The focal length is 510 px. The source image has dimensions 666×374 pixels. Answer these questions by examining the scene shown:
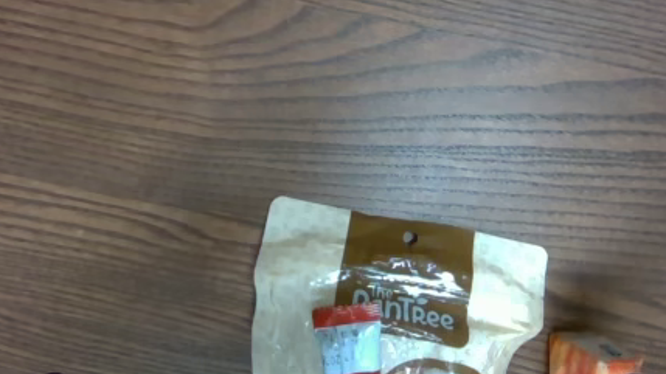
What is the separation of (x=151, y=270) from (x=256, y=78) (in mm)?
121

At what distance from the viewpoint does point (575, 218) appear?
0.916 feet

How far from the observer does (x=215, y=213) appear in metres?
0.28

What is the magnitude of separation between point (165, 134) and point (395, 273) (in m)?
0.14

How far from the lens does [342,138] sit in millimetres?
279

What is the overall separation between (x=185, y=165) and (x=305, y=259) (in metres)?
0.08

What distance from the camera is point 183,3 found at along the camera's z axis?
279 mm

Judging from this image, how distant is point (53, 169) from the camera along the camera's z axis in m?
0.28

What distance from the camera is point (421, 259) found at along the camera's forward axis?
264mm

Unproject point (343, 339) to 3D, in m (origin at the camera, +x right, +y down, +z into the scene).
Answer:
(0.005, 0.074, 0.241)

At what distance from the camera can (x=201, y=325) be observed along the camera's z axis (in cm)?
27.7

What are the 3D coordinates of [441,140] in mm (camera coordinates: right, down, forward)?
(60, -25, 279)

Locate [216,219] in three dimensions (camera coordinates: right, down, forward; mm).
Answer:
(-64, 18, 278)

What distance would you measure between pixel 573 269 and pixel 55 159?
11.56 inches

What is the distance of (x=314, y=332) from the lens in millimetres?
250

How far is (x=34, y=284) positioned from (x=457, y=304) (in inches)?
9.10

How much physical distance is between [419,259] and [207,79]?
0.15 m

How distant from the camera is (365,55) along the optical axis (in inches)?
11.01
